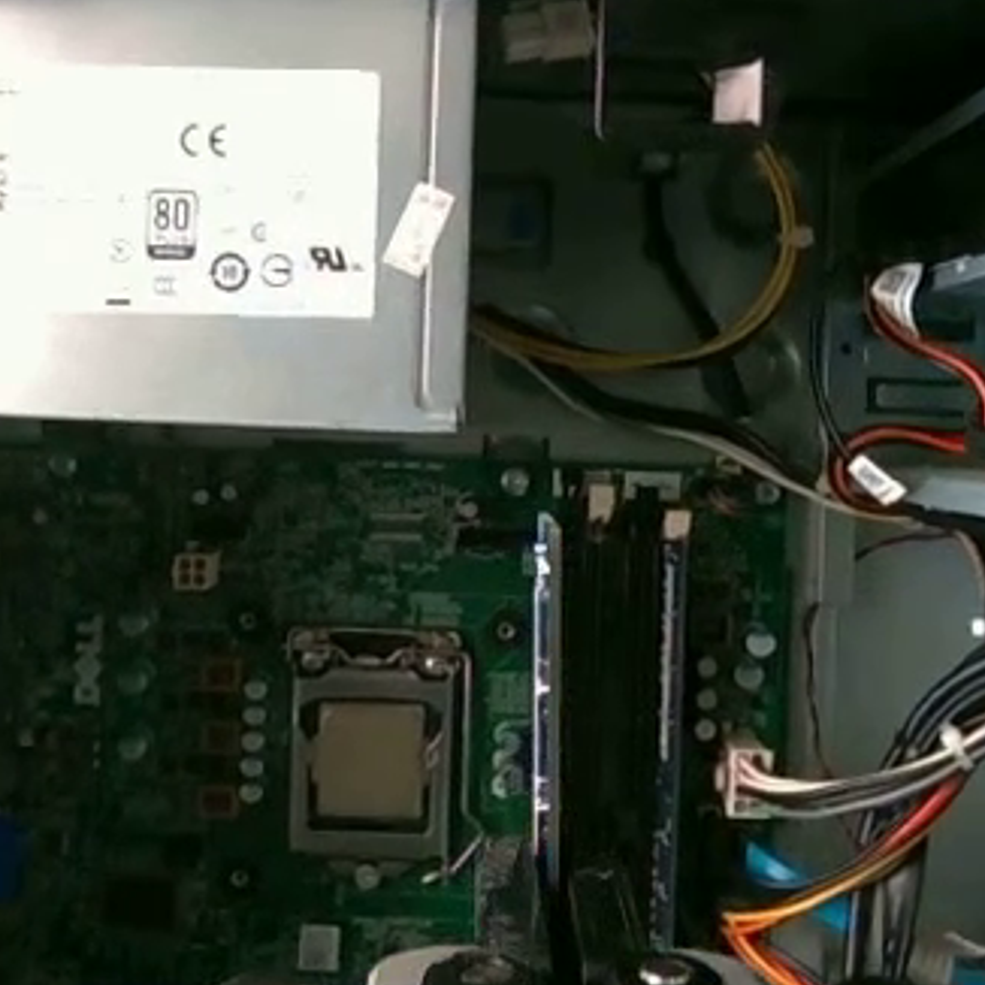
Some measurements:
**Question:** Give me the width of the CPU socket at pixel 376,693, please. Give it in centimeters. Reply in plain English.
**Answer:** To grasp the CPU socket at pixel 376,693, the gripper must open about 4.8 centimeters.

